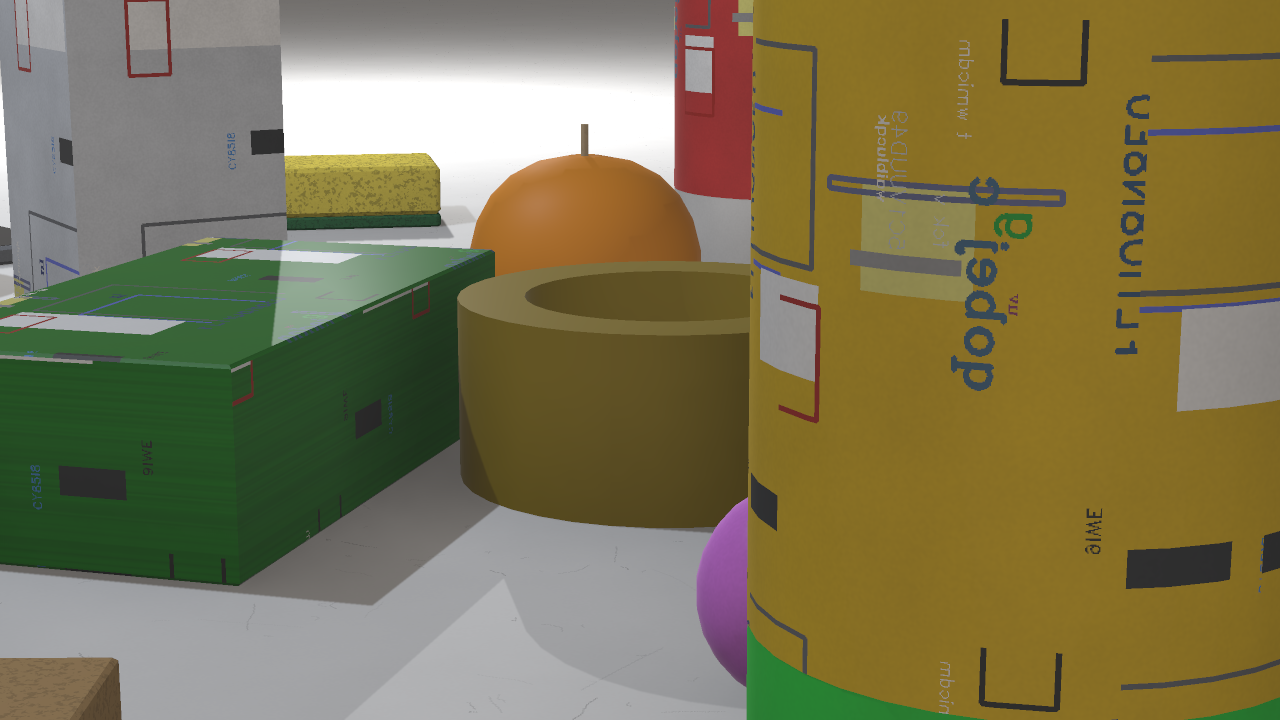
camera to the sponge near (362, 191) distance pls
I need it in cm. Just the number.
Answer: 100.7
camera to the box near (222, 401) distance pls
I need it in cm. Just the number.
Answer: 46.3
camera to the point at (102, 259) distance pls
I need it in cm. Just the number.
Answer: 67.8
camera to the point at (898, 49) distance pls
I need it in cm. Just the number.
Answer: 27.5
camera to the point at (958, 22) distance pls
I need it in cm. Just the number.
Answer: 27.0
